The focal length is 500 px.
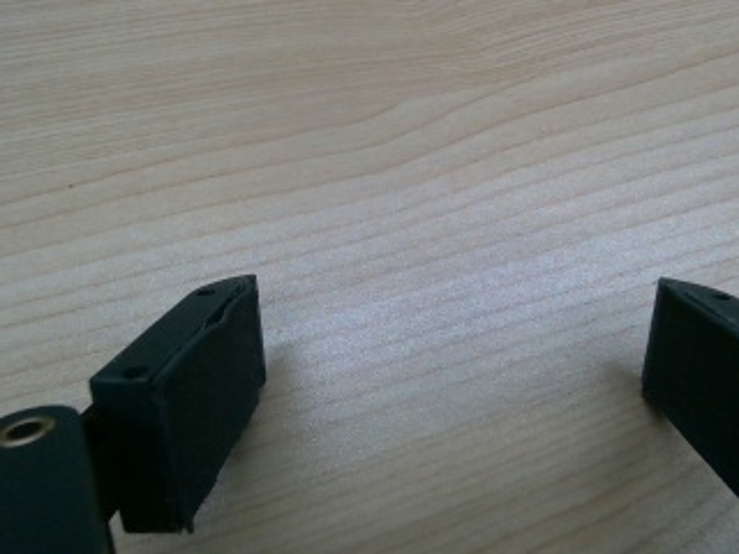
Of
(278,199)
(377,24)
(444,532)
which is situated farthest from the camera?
(377,24)

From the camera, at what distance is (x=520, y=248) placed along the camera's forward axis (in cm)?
11.7

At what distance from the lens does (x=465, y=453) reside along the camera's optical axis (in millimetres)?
96

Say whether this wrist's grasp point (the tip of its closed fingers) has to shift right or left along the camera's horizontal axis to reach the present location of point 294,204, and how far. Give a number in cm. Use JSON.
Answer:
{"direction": "left", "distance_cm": 3.7}

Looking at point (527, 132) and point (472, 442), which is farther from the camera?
point (527, 132)

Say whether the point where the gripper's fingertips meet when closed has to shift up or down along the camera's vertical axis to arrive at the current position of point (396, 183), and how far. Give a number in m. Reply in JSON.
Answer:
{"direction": "up", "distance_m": 0.032}

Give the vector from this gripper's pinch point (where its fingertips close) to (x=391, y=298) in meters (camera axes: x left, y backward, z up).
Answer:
(0.013, -0.001, 0.003)

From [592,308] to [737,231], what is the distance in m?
0.044

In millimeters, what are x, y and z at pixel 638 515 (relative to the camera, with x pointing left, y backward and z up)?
(-50, -89, -44)

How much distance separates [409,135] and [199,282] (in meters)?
0.067

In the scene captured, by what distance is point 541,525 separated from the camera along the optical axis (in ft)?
0.292

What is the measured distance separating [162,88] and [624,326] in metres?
0.141

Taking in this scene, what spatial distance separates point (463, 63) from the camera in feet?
0.491

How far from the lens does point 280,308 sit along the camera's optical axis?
0.114 m

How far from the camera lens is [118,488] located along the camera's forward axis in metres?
0.068

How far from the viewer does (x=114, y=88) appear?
0.152 meters

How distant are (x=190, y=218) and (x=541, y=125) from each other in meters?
0.096

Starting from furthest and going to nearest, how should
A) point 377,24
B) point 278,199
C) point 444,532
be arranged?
point 377,24
point 278,199
point 444,532

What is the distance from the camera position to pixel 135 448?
0.067 m

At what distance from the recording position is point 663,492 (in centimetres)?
9.0

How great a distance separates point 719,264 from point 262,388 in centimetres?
10.8

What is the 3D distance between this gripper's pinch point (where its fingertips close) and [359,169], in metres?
0.046

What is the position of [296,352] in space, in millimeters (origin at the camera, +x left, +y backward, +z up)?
(15, -109, -16)

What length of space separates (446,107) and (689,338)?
0.311 feet

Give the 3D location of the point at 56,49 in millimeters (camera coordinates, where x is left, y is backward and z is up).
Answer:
(96, -161, 70)

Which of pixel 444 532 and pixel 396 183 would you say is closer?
pixel 444 532

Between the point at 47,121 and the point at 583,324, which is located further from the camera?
the point at 47,121
